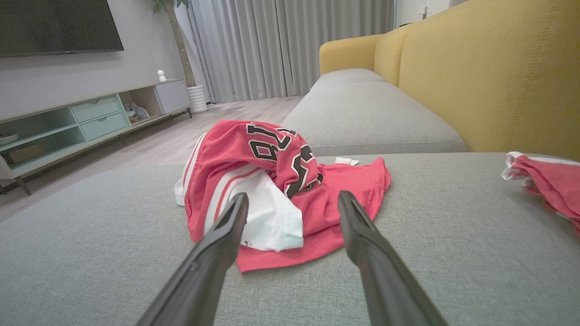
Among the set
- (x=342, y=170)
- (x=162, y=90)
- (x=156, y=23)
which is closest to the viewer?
(x=342, y=170)

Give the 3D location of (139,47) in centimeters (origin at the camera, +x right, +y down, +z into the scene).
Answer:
(-176.8, -135.6, 269.0)

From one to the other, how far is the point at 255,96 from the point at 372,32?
1.952 metres

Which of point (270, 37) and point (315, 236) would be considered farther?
point (270, 37)

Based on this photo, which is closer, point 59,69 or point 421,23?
point 421,23

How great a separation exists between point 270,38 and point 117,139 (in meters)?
2.464

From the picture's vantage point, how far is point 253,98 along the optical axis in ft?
12.677

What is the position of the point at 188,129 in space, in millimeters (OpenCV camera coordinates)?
(-1115, -362, 2492)

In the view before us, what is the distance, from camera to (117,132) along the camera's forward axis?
203.4 cm

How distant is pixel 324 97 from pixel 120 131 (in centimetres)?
198.9

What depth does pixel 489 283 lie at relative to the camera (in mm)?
166

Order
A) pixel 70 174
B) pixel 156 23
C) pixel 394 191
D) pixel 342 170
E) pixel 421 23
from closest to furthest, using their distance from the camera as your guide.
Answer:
1. pixel 394 191
2. pixel 342 170
3. pixel 421 23
4. pixel 70 174
5. pixel 156 23

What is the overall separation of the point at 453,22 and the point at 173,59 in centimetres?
342.1

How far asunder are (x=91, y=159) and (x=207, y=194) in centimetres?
241.5

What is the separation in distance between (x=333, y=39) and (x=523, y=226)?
3589mm

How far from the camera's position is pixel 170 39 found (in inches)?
124.62

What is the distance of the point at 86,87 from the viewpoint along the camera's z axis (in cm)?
210.3

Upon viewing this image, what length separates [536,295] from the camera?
152 millimetres

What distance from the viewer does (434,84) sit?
0.847m

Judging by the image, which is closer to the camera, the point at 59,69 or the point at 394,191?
the point at 394,191

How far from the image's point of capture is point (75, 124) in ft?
5.672

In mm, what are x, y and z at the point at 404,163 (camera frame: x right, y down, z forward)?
(193, 0, 377)

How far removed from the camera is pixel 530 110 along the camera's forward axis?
44.0 cm
